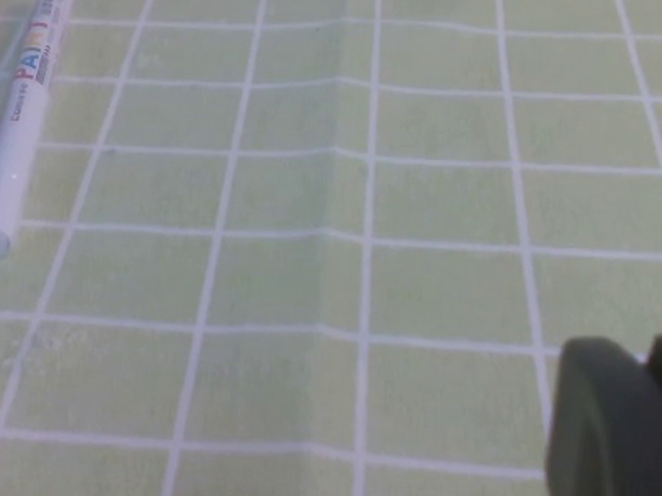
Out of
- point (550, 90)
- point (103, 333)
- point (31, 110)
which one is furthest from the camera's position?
point (550, 90)

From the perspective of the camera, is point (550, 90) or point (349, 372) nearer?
point (349, 372)

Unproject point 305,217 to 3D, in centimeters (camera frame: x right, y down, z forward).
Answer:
(-0.8, -1.0, 31.5)

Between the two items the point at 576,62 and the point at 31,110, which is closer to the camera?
the point at 31,110

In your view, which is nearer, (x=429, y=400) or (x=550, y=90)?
(x=429, y=400)

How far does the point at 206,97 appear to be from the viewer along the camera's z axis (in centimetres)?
36.0

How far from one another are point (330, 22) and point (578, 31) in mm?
96

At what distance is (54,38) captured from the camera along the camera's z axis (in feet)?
1.205

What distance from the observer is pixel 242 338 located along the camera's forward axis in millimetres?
279

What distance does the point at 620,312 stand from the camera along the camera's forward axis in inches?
11.39

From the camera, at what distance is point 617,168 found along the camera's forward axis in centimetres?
33.4

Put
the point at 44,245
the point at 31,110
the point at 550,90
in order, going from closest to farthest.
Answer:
the point at 44,245 < the point at 31,110 < the point at 550,90

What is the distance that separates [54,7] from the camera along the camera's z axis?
37.9 centimetres

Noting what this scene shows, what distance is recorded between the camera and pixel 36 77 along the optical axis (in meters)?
0.346

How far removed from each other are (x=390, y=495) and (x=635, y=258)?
112 mm

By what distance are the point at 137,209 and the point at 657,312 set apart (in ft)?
0.526

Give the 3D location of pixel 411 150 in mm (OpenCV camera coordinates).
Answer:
(27, -33, 339)

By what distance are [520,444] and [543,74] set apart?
0.164 meters

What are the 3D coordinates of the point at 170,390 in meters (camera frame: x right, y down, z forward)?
(-0.044, 0.039, 0.266)

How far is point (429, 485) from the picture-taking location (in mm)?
247

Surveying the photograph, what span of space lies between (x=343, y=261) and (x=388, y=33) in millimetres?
127

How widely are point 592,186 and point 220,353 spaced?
0.136 m

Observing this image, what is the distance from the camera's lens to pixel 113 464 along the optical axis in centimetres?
24.9
